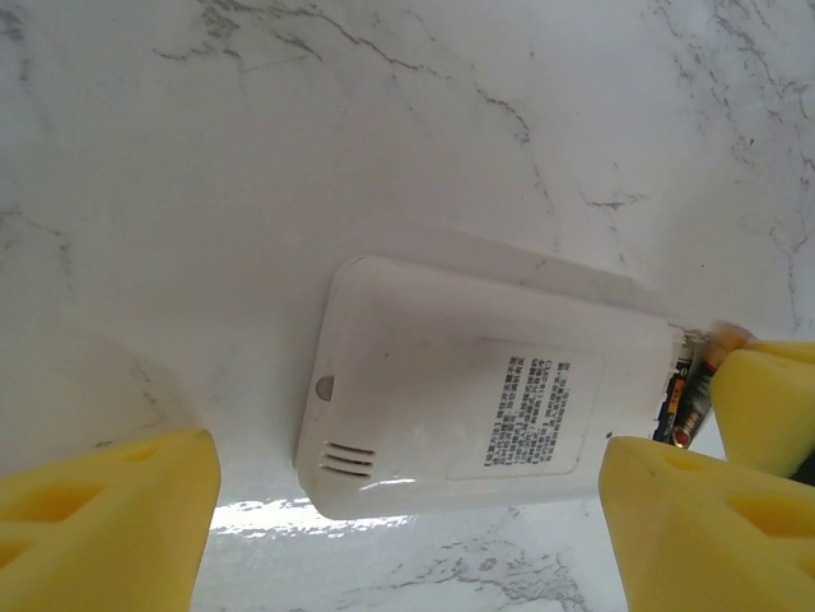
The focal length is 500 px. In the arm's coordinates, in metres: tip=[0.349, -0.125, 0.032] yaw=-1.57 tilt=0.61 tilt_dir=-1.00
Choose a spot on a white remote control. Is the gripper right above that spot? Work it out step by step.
White remote control: pixel (471, 408)
Where the gripper would land: (398, 448)
Error right in the image: about 0.017 m
Error up in the image: about 0.005 m
Image right, in the arm's axes = (cos(yaw), sin(yaw)) = (cos(-1.57), sin(-1.57)) = (0.001, -1.000)
Image up, in the arm's axes = (-sin(yaw), cos(yaw)) = (1.000, 0.001)
Move = error right * image right + error up * image up = 0.017 * (0.001, -1.000) + 0.005 * (1.000, 0.001) = (0.005, -0.017) m
New position = tip + move = (0.349, -0.125) + (0.005, -0.017) = (0.354, -0.142) m
Distance to move = sqrt(0.005^2 + (-0.017)^2) = 0.018 m
Lined up (within 0.02 m)? 0.018 < 0.02, so yes
